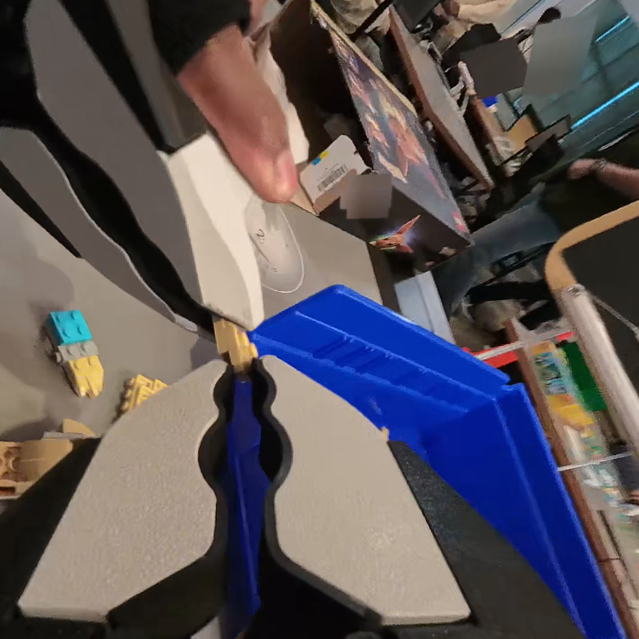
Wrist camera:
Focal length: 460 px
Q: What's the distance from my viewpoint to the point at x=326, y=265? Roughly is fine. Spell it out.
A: forty-nine centimetres
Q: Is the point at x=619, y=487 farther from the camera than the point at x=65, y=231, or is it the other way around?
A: the point at x=619, y=487
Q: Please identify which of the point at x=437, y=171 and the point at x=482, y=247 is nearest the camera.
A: the point at x=437, y=171
